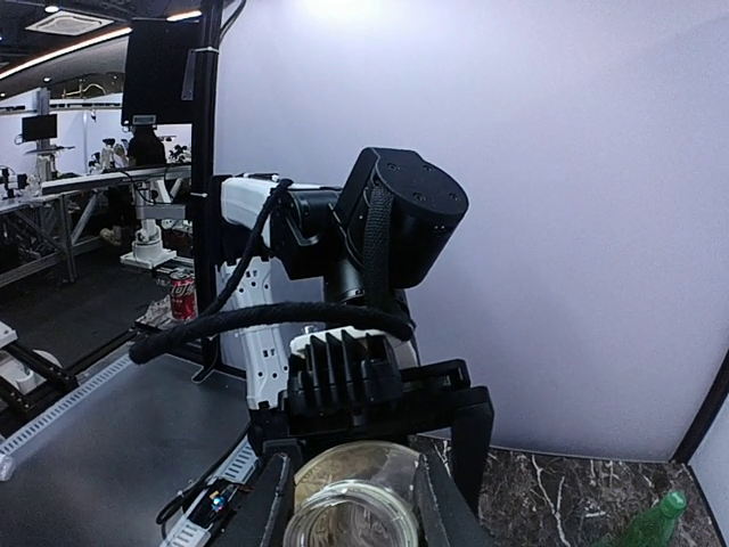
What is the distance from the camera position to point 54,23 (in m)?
2.518

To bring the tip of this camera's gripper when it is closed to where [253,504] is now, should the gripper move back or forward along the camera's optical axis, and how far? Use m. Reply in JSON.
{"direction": "back", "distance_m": 0.026}

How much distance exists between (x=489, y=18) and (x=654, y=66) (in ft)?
0.856

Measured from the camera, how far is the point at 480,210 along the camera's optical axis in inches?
21.23

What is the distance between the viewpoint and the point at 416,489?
89 millimetres

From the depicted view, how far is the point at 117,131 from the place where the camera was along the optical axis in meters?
3.186

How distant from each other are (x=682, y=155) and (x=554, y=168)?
0.736ft

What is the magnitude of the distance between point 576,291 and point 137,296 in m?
2.884

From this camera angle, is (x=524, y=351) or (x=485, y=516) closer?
(x=485, y=516)

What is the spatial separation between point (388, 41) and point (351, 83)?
8.5 centimetres

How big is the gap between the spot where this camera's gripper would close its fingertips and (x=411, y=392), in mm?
96

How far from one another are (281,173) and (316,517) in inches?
22.24

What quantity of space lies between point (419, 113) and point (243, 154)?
0.291 metres

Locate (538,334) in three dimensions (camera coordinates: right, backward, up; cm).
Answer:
(29.4, -57.1, -9.5)

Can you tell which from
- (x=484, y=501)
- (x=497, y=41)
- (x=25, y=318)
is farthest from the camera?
(x=25, y=318)

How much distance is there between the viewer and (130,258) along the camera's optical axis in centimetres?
117.1

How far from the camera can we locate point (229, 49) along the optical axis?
55.4 centimetres

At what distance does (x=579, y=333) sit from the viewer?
0.552m

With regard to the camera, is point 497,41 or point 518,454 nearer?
point 497,41

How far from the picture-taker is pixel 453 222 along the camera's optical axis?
201mm

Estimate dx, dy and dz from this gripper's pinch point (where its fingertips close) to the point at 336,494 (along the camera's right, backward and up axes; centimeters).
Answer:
(-0.5, -0.3, -0.9)

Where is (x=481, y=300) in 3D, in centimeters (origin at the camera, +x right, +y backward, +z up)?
(19.6, -58.0, -4.0)

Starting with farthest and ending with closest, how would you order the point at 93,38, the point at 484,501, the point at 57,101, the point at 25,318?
the point at 93,38
the point at 57,101
the point at 25,318
the point at 484,501

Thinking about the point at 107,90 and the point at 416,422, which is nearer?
the point at 416,422

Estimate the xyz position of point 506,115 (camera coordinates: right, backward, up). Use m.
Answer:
(0.213, -0.488, 0.222)

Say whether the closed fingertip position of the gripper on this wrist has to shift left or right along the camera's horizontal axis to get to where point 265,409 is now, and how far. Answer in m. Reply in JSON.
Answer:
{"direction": "left", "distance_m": 0.107}

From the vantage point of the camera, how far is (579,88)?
17.52 inches
